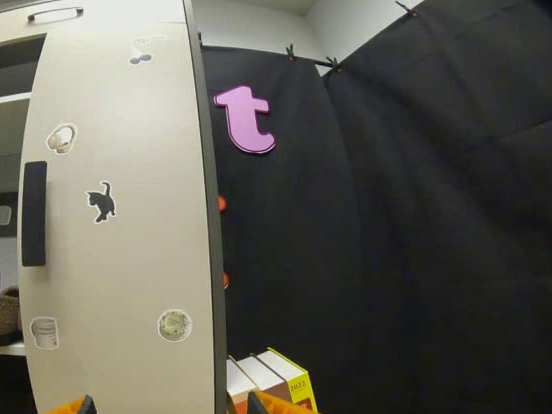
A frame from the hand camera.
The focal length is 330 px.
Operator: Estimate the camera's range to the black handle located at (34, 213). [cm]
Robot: 29.5 cm
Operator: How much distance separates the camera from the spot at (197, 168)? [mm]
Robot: 429 mm
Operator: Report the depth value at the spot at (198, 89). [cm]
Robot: 46.6 cm
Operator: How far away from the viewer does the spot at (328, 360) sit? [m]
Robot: 0.895 m
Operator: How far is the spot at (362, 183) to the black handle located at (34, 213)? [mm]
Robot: 957 mm
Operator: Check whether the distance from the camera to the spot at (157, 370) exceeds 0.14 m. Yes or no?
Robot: Yes
